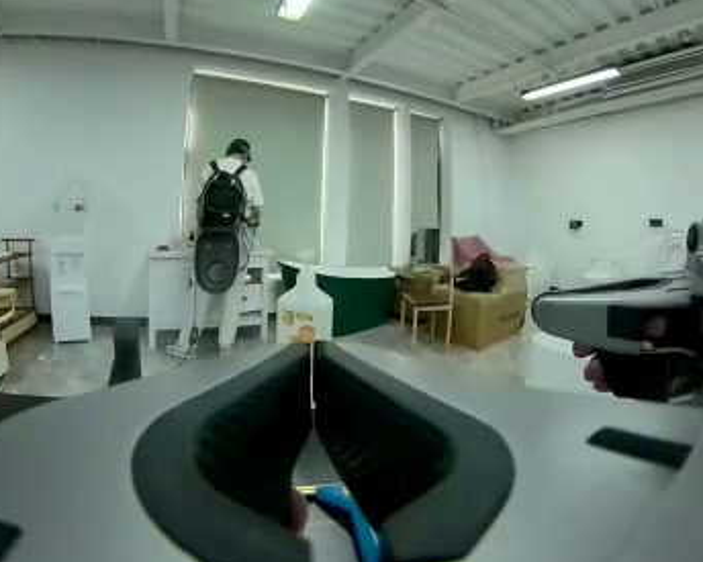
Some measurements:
Which of these is closer to the viewer: the surface at x=479, y=236 or the surface at x=78, y=148?

the surface at x=78, y=148

the surface at x=540, y=60 further than 1 meter from cam

yes

How far away does the surface at x=70, y=156 sit from the point where this was shot?

roughly 2.02 meters

Work out how far the surface at x=217, y=246 is from the camera's viewpoint.

roughly 2.12 meters

Give the 3D distance separating the surface at x=479, y=236 and the surface at x=217, y=246.

roughly 4.17 meters

